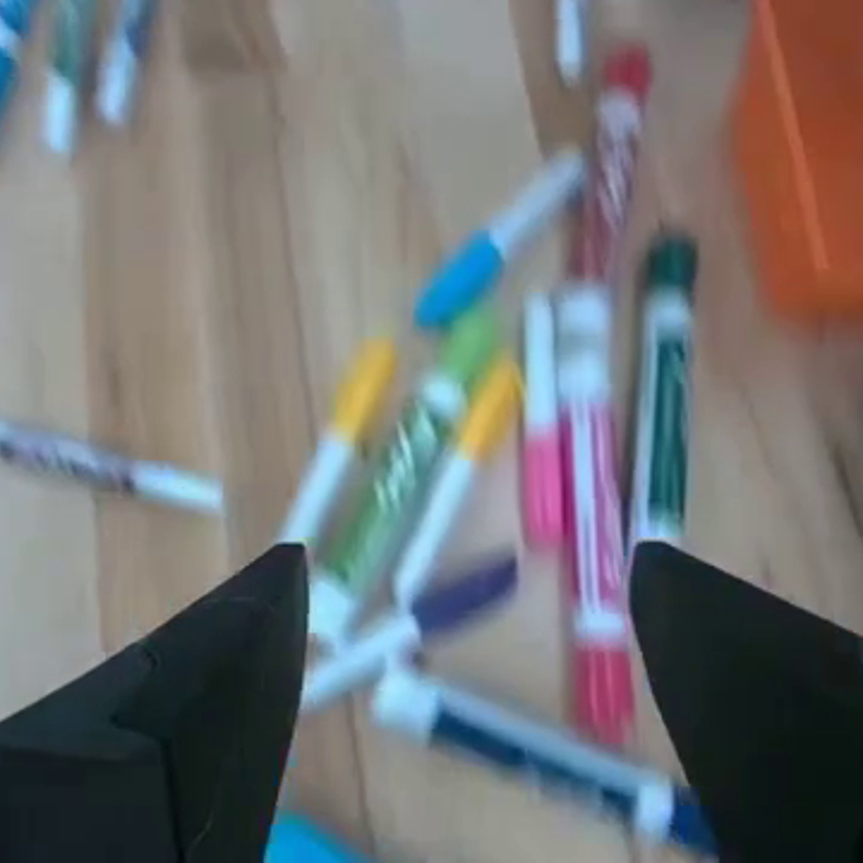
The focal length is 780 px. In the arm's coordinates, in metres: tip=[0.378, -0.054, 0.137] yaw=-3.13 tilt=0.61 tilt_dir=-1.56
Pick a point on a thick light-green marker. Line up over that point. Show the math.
Thick light-green marker: pixel (353, 564)
Where the gripper would land: (428, 605)
Error right in the image ≈ -0.024 m
Error up in the image ≈ 0.013 m
Image right, in the arm's axes = (cos(yaw), sin(yaw)) = (cos(-3.13), sin(-3.13)) = (-1.000, -0.012)
Image up, in the arm's axes = (-sin(yaw), cos(yaw)) = (0.012, -1.000)
Move = error right × image right + error up × image up = -0.024 × (-1.000, -0.012) + 0.013 × (0.012, -1.000) = (0.024, -0.013) m
New position = tip + move = (0.378, -0.054) + (0.024, -0.013) = (0.402, -0.067) m
Distance to move = √(0.024² + (-0.013)²) = 0.027 m
Lined up to begin with (within 0.02 m)? 0.027 ≥ 0.02, so no
